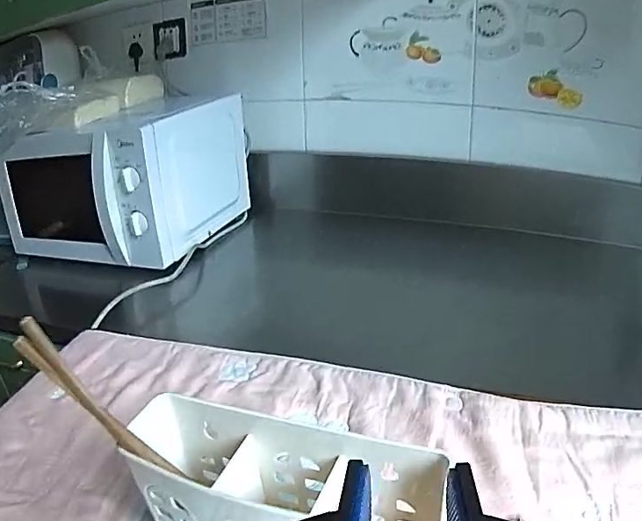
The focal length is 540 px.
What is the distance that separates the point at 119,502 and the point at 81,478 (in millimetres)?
56

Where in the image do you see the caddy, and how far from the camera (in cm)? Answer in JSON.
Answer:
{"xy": [263, 475], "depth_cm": 33.4}

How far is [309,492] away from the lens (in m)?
0.329

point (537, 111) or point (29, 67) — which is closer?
point (537, 111)

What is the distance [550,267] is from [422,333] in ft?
1.006

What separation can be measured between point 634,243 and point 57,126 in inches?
42.95

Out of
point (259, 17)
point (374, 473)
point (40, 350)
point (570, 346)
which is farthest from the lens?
point (259, 17)

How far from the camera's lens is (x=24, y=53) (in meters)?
1.042

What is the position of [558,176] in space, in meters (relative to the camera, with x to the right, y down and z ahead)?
(0.429, -0.166, 0.924)

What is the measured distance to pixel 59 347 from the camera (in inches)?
30.80

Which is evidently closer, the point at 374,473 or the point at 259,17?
the point at 374,473

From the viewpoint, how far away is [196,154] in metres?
0.916

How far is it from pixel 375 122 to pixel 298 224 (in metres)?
0.249

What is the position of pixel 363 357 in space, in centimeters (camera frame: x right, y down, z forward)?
(4.9, 11.4, 63.1)

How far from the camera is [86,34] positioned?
116.3 cm

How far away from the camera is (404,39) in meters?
0.945

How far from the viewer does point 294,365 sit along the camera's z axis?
603 millimetres

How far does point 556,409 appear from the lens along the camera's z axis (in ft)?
1.623
